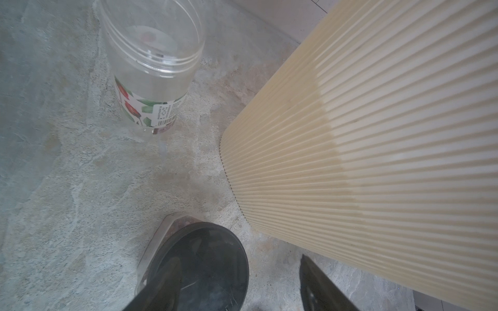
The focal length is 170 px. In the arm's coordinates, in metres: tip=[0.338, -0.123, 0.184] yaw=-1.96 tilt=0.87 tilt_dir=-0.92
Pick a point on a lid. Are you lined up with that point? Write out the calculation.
Lid: at (199, 266)
Spot straight below the gripper: (205, 244)
Gap right in the image: about -0.003 m
Gap up in the image: about -0.015 m
Image right, in the arm's axes = (cos(yaw), sin(yaw)) = (cos(-1.96), sin(-1.96)) = (-0.379, -0.925)
Image up, in the arm's axes = (-sin(yaw), cos(yaw)) = (0.925, -0.379)
Move = gap right * image right + gap up * image up = -0.003 * (-0.379, -0.925) + (-0.015) * (0.925, -0.379) = (-0.013, 0.008) m
Target = tip + move = (0.338, -0.123) + (-0.013, 0.008) = (0.325, -0.115) m
Distance to move = sqrt((-0.013)^2 + 0.008^2) = 0.015 m
Lined up (within 0.02 m)? 0.015 < 0.02, so yes
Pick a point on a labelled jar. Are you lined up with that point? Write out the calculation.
Labelled jar: at (153, 72)
Spot straight below the gripper: (205, 244)
Gap right in the image: about -0.052 m
Gap up in the image: about 0.109 m
Image right, in the arm's axes = (cos(yaw), sin(yaw)) = (cos(-1.96), sin(-1.96)) = (-0.379, -0.925)
Image up, in the arm's axes = (-sin(yaw), cos(yaw)) = (0.925, -0.379)
Move = gap right * image right + gap up * image up = -0.052 * (-0.379, -0.925) + 0.109 * (0.925, -0.379) = (0.121, 0.007) m
Target = tip + move = (0.338, -0.123) + (0.121, 0.007) = (0.459, -0.116) m
Distance to move = sqrt(0.121^2 + 0.007^2) = 0.121 m
Lined up (within 0.02 m)? 0.121 >= 0.02, so no
